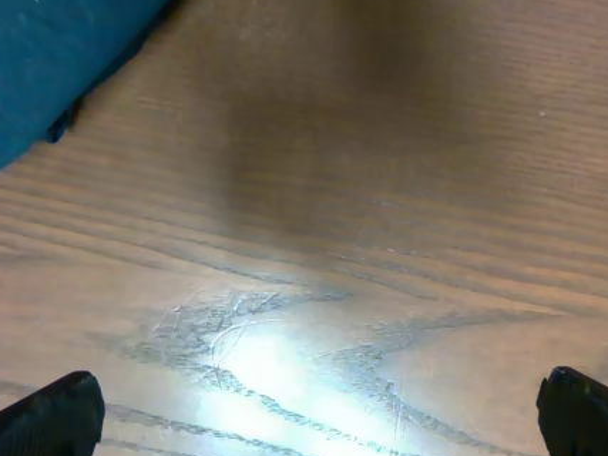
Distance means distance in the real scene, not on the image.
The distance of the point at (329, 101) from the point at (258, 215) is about 66 millimeters.
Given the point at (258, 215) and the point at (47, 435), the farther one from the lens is the point at (258, 215).
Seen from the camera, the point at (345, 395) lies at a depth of 230 millimeters.
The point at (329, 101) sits 227 millimeters from the camera.
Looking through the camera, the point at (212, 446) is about 231 millimeters away.
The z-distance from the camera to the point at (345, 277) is 229 millimeters.
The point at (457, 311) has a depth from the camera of 229 millimeters.
